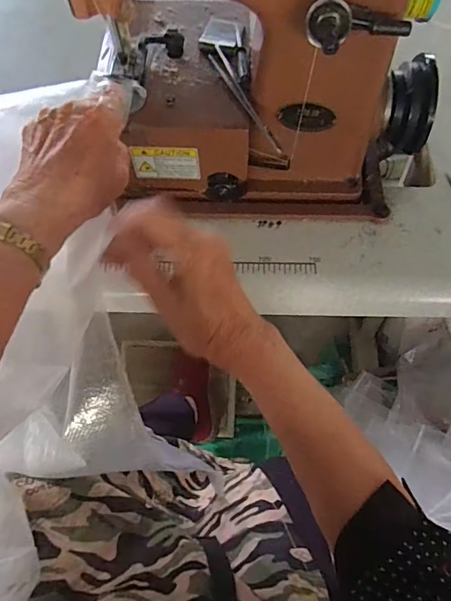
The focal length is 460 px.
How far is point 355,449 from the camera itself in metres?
0.32

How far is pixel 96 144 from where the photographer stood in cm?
34.1

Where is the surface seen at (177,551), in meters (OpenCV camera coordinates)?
(-0.053, 0.277, 0.508)

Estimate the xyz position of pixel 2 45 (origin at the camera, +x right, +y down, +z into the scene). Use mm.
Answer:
(-303, -347, 661)

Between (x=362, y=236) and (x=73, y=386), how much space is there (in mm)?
306

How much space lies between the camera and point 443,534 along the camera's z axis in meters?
0.30

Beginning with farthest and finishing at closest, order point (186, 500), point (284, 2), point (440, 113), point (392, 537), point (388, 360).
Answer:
point (388, 360)
point (186, 500)
point (440, 113)
point (284, 2)
point (392, 537)

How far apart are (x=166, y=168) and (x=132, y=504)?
399 millimetres

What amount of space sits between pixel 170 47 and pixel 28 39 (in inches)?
12.02

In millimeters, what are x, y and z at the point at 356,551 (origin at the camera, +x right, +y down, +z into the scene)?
(87, 167, 300)

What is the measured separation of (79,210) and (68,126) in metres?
0.06

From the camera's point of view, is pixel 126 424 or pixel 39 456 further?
pixel 39 456

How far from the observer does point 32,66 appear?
2.138ft

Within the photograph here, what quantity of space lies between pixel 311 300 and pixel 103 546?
0.37m

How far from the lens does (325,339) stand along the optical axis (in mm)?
1131

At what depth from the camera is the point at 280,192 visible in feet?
1.57

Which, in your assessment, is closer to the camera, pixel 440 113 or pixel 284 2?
pixel 284 2

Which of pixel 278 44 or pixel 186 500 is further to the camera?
pixel 186 500

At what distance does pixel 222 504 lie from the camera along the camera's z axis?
0.66 meters

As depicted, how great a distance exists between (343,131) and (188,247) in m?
0.24

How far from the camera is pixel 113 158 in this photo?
0.35 m

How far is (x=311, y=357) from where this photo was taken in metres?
1.15

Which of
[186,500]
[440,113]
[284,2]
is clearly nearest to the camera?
[284,2]
